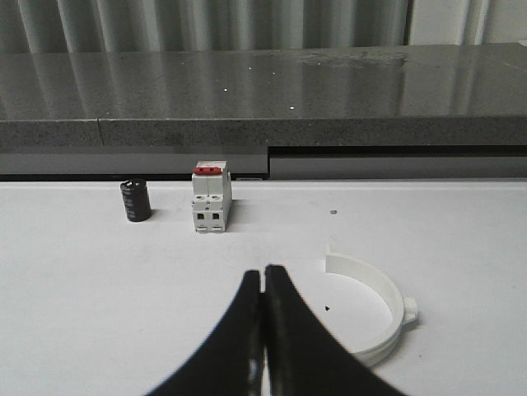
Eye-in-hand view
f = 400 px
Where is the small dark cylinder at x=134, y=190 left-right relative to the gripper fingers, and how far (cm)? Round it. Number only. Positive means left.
16

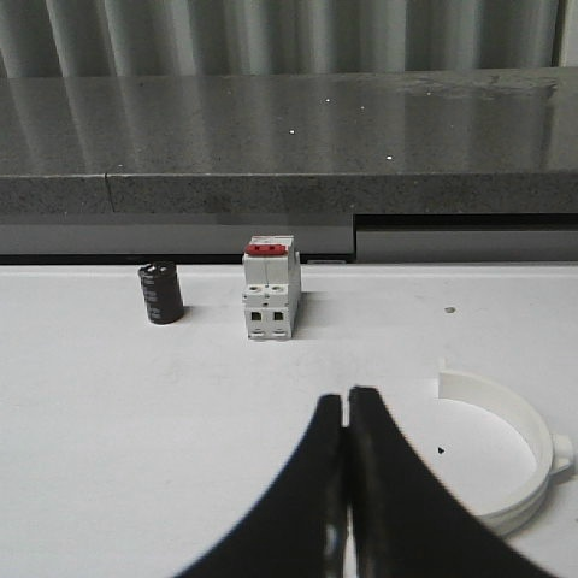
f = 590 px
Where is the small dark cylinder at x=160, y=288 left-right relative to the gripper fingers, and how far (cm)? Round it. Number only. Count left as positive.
15

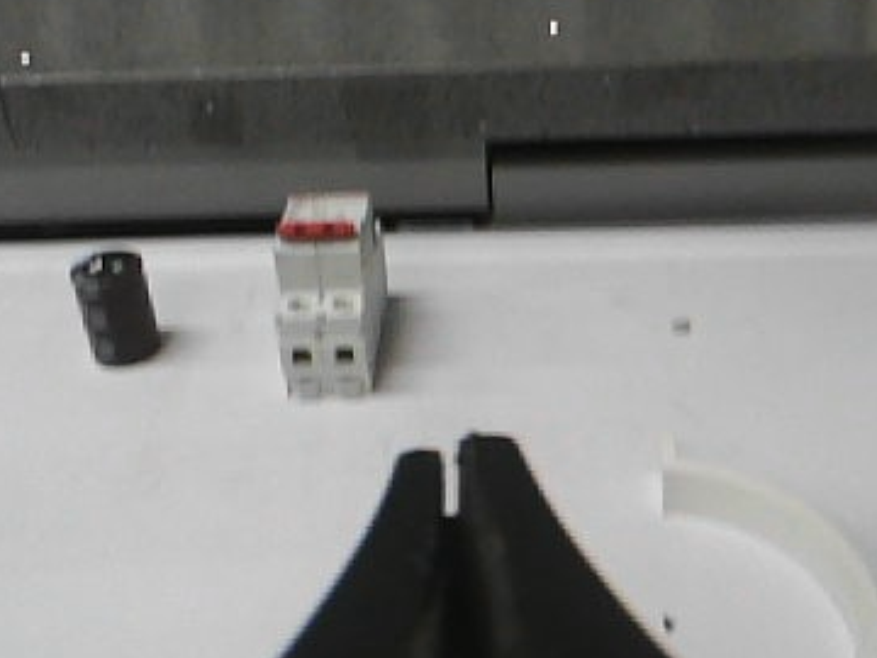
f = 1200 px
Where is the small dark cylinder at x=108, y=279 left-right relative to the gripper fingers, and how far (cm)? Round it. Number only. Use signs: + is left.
15

